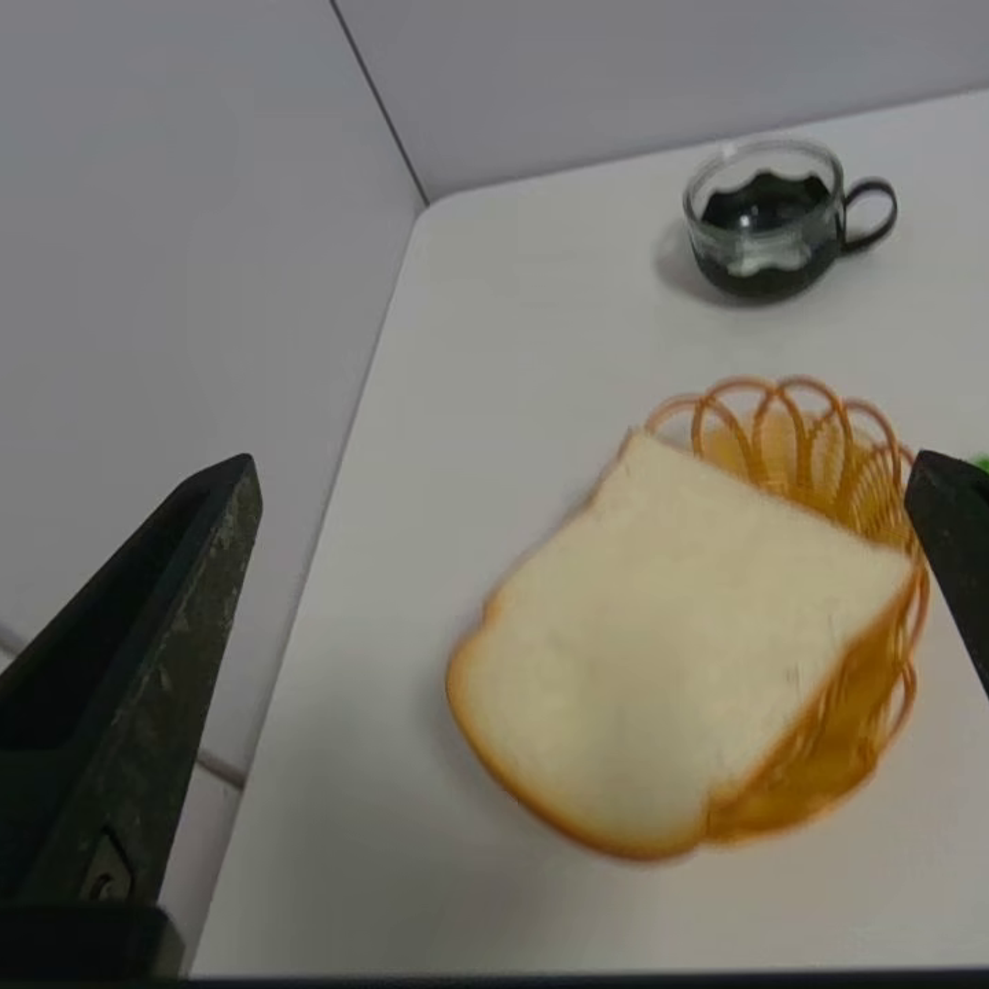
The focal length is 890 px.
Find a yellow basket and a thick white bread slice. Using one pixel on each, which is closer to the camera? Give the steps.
Yellow basket: at (796, 437), depth ~ 35.8 cm
Thick white bread slice: at (643, 664), depth ~ 27.3 cm
Depths: 27.3 < 35.8
Closer to the camera: thick white bread slice
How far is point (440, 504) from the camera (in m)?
0.44
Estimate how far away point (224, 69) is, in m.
0.41
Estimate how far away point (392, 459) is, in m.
0.47
